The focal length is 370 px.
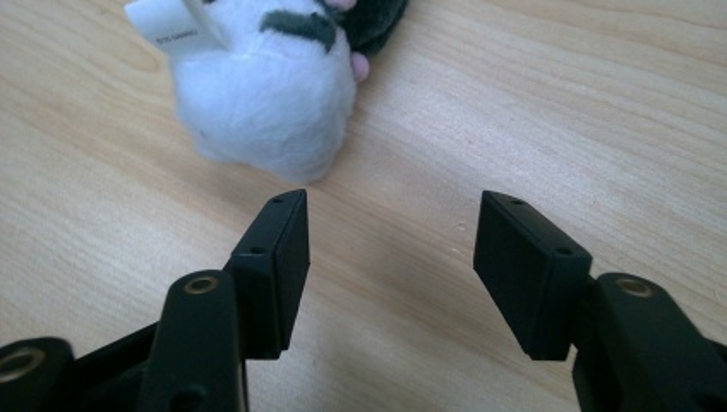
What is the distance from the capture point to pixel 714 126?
0.451 ft

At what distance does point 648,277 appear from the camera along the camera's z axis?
0.131 m

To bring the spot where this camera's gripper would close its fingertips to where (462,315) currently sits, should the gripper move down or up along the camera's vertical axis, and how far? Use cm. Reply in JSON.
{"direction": "down", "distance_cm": 3.0}

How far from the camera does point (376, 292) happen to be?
0.133 meters

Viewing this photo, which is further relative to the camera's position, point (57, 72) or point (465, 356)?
point (57, 72)

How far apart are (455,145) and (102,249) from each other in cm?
13.9

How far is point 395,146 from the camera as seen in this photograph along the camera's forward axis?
141mm

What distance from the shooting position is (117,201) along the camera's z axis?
0.142m

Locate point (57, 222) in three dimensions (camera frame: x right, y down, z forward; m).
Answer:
(-0.117, 0.006, 0.141)

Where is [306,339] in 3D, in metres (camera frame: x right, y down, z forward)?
(-0.020, 0.047, 0.132)

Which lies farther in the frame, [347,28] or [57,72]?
[57,72]

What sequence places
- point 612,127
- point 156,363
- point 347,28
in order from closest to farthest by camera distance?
1. point 156,363
2. point 347,28
3. point 612,127

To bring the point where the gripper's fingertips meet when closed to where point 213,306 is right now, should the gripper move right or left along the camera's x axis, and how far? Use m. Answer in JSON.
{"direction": "left", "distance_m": 0.034}

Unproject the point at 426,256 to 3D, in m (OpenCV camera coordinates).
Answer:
(0.023, 0.018, 0.135)

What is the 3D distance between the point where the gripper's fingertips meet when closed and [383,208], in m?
0.027

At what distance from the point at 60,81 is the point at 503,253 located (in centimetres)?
17.8

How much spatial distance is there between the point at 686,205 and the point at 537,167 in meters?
0.055

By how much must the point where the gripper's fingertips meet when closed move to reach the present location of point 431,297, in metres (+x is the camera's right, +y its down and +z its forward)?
(0.016, 0.024, 0.020)

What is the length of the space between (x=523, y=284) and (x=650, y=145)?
100 millimetres

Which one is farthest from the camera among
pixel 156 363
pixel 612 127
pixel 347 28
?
pixel 612 127

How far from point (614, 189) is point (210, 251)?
0.151m

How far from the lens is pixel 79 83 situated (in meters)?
0.149

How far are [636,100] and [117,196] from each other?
0.661 ft

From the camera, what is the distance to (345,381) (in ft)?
0.424

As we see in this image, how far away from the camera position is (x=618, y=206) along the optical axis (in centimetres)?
13.5

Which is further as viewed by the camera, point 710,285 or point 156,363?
point 710,285

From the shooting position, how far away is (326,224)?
138 millimetres
